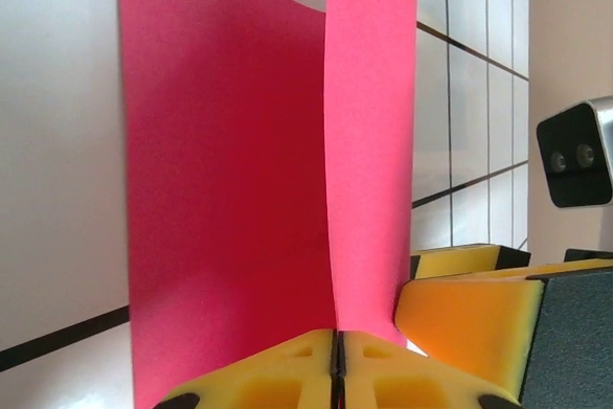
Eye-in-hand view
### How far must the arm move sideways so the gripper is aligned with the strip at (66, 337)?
left: 5.8 centimetres

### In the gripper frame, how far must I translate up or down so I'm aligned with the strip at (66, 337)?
up: 0.7 centimetres

